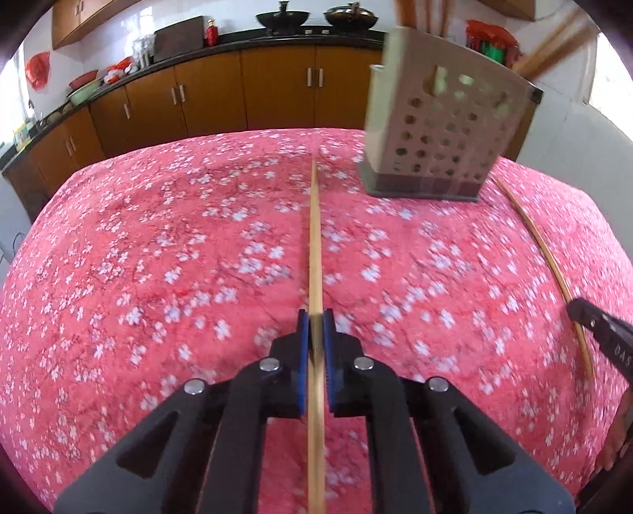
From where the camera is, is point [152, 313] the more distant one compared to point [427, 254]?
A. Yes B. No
B
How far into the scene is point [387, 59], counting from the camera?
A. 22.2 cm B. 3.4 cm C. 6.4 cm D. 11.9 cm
D
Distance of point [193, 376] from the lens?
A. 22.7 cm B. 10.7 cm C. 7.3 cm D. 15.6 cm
B
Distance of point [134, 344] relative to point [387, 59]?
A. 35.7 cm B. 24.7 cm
B
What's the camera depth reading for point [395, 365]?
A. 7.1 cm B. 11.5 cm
B
